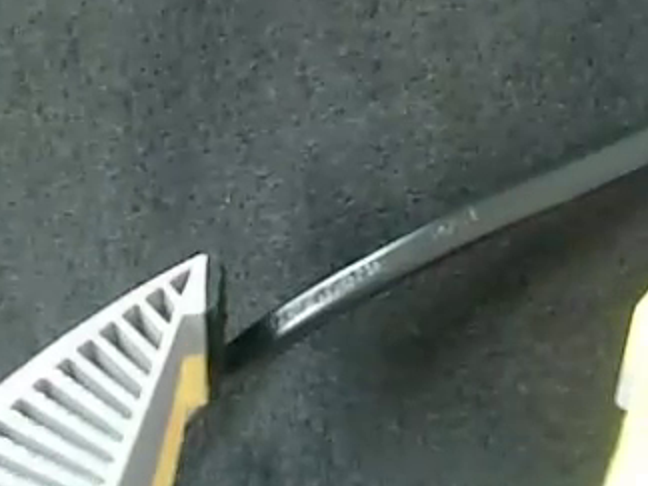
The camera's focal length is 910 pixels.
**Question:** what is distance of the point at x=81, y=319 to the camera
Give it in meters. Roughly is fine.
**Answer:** 0.14 meters

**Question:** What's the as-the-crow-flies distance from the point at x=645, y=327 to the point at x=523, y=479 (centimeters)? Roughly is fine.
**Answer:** 3 centimeters

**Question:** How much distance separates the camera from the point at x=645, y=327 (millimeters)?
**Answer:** 112 millimeters

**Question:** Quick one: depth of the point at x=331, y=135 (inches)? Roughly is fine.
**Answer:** 5 inches

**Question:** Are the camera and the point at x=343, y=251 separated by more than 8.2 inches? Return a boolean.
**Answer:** false

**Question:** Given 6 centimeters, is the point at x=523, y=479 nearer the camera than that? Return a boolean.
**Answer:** false

